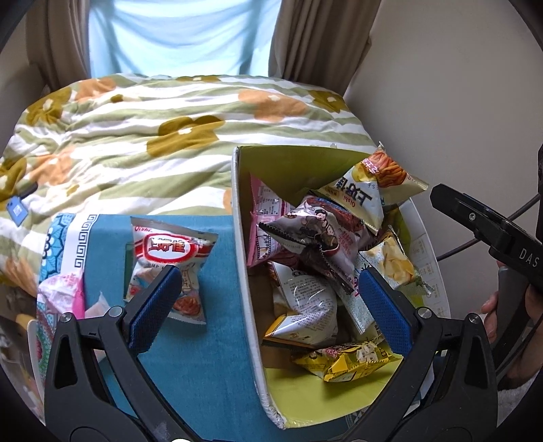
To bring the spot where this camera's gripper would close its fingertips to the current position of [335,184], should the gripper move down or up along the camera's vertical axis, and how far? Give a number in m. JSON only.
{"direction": "up", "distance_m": 0.068}

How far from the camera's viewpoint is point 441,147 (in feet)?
1.906

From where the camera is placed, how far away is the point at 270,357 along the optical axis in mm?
235

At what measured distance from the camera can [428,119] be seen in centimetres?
62.0

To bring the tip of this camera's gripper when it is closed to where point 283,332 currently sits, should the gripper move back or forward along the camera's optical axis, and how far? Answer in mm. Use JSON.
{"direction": "forward", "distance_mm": 60}

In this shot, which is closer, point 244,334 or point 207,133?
point 244,334

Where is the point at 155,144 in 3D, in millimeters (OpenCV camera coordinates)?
(-421, -232, 652)

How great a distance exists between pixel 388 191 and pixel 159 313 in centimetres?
28.8

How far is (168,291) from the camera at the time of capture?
0.303 feet

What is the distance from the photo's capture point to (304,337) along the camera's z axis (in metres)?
0.198

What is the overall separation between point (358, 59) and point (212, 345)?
142.9 cm

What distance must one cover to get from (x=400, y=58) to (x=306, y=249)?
41.73 inches

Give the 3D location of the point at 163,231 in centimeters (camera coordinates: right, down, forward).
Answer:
(-13.9, 2.9, 24.3)

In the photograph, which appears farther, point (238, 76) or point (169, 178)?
point (238, 76)

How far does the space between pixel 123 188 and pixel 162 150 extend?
0.624ft

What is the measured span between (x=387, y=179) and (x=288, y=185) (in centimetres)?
14.3

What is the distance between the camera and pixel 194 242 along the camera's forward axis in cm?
24.9

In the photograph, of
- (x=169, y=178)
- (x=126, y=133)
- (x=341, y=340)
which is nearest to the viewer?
(x=341, y=340)

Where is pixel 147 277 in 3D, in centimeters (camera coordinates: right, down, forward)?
(-15.2, 8.5, 21.5)

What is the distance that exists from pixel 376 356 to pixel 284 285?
13.4 cm

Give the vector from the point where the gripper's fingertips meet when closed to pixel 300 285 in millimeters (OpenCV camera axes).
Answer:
(32, 48, 83)

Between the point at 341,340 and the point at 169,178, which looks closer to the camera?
the point at 341,340

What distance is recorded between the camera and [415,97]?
65.7 cm

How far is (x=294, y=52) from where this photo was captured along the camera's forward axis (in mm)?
952

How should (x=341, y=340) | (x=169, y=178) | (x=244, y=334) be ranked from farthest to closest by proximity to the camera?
(x=169, y=178), (x=244, y=334), (x=341, y=340)

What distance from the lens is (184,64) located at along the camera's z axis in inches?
37.93

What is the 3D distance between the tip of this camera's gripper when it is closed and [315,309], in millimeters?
111
